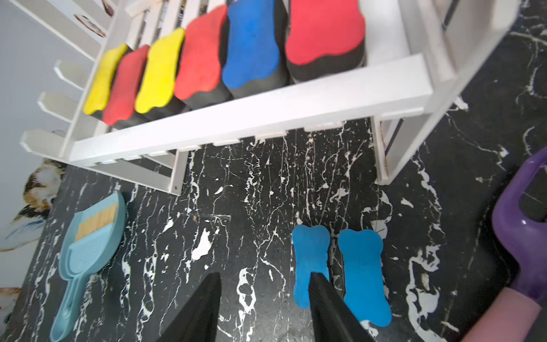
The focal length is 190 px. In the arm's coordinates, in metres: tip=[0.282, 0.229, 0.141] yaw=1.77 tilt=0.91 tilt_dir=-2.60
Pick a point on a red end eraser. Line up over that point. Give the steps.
Red end eraser: pixel (326, 30)
Going straight down, the gripper lands at: (309, 268)
Gap right in the image ~ 0.044 m
Gap up in the image ~ 0.110 m
Image right, in the arm's axes = (cos(yaw), sin(yaw)) = (cos(1.77), sin(1.77)) = (-0.198, 0.980)
Image up, in the arm's axes = (-sin(yaw), cos(yaw)) = (-0.980, -0.198)
Move = gap right * image right + gap up * image up = 0.044 * (-0.198, 0.980) + 0.110 * (-0.980, -0.198) = (-0.117, 0.021) m
New position = tip + move = (0.282, 0.229) + (-0.117, 0.021) = (0.165, 0.250) m
Distance to move = sqrt((-0.117)**2 + 0.021**2) = 0.119 m
Lined up already (within 0.02 m)? 0.119 >= 0.02, so no
